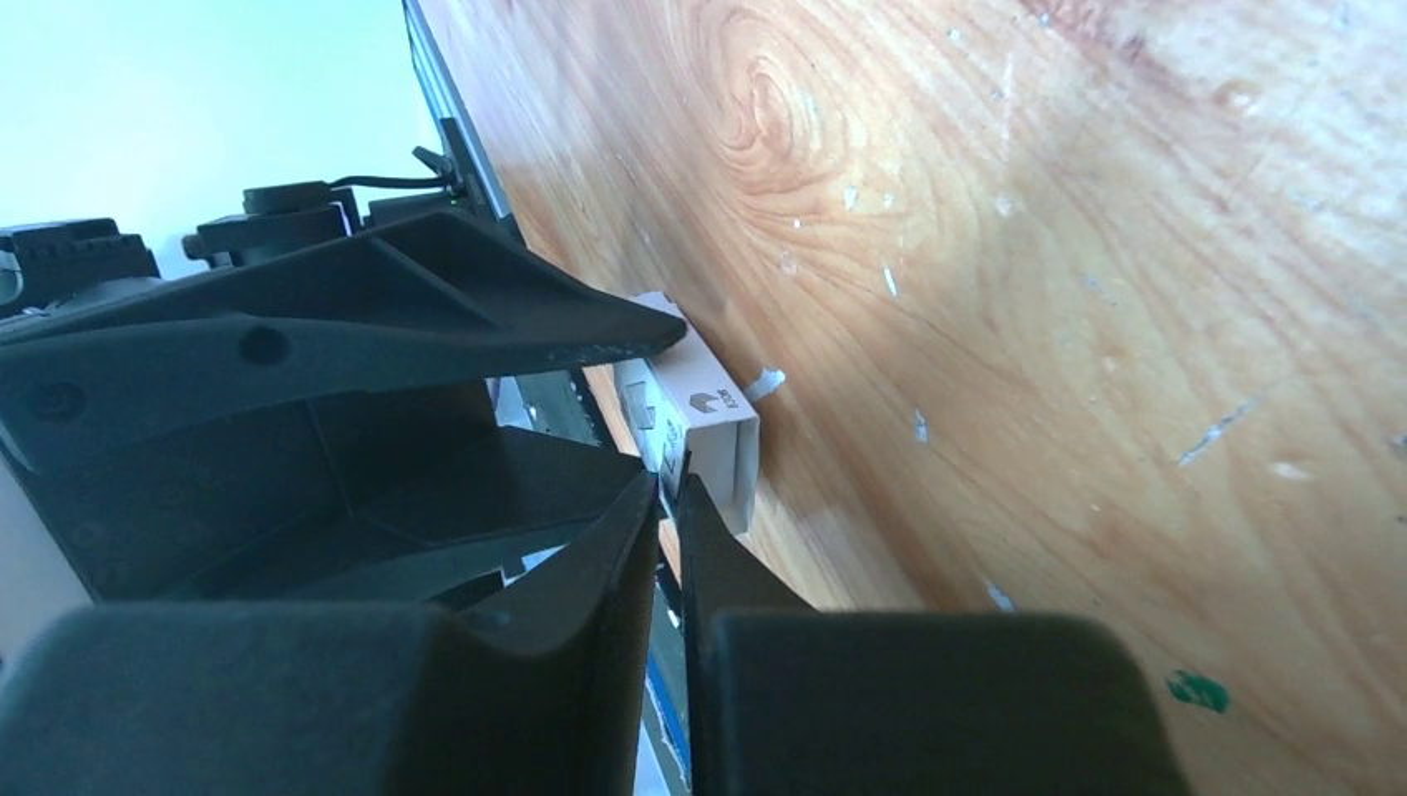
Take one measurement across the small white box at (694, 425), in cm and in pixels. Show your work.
True size ≈ 4.3 cm
Opposite edges: (661, 353), (744, 532)
Size in pixels = √((744 - 661)² + (532 - 353)²) = 197 px
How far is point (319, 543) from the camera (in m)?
0.166
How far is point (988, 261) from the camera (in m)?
0.083
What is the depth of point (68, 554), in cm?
13.9
